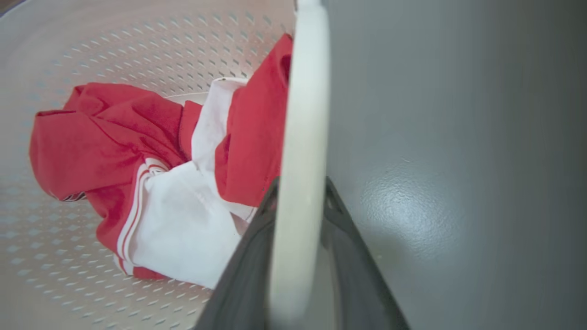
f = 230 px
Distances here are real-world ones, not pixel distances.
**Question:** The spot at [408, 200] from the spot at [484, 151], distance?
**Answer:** I get 7.0cm.

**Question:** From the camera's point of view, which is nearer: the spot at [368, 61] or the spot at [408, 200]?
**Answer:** Going with the spot at [408, 200].

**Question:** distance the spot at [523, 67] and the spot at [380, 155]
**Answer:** Estimated: 13.4cm.

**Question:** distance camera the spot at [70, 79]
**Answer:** I'd estimate 19.4cm.

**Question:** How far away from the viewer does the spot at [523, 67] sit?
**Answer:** Its depth is about 17.4cm.

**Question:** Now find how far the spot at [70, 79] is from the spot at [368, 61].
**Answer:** I'd say 27.6cm.

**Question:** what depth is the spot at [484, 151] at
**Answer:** 17.3cm, roughly.

